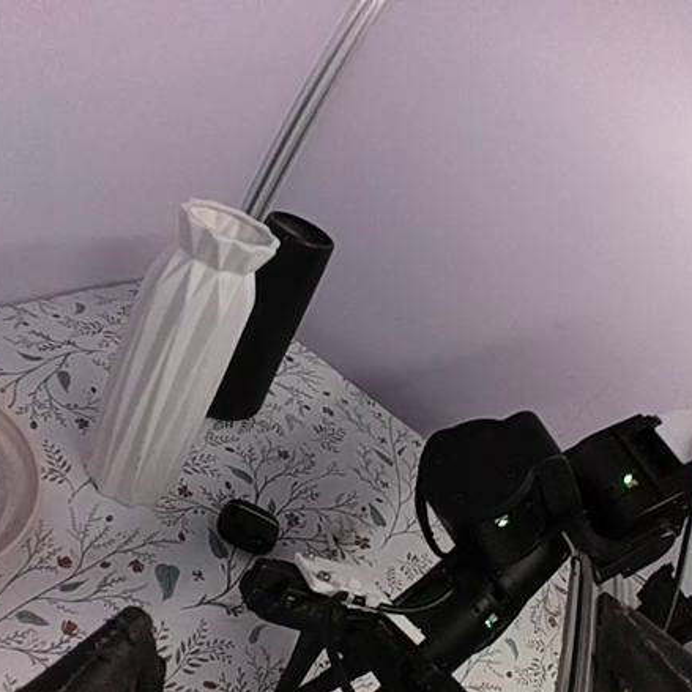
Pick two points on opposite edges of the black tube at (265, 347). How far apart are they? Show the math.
True span ≈ 21.6 cm
Endpoints: (244, 418), (304, 219)
Span in pixels = sqrt((304 - 244)^2 + (418 - 219)^2) = 208 px
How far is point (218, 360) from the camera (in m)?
0.35
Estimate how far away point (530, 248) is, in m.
0.69
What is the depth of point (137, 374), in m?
0.34
